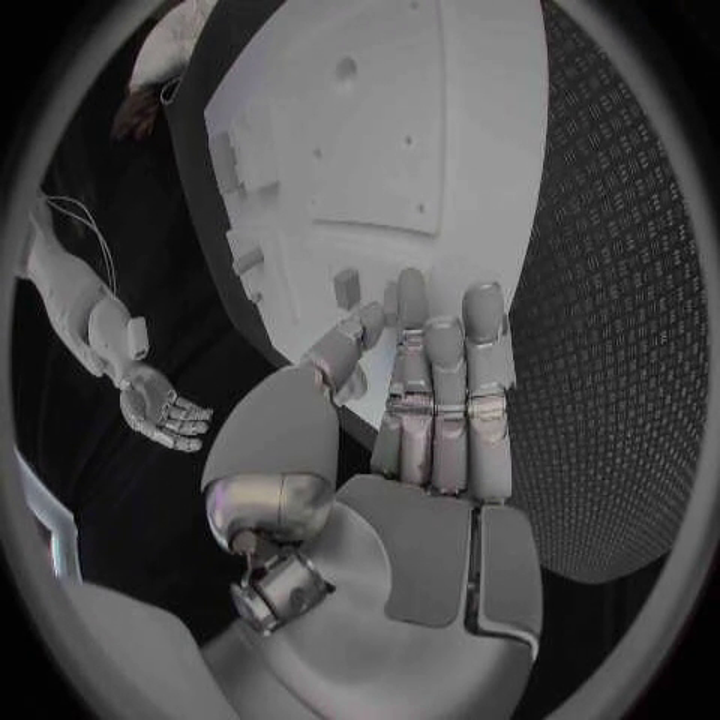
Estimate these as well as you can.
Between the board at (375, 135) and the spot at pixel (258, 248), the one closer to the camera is the board at (375, 135).
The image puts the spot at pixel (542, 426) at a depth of eleven centimetres.
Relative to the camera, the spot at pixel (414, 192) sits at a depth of nine centimetres.
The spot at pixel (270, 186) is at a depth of sixteen centimetres.
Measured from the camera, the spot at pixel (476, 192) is eight centimetres away.
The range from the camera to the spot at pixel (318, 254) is sixteen centimetres.
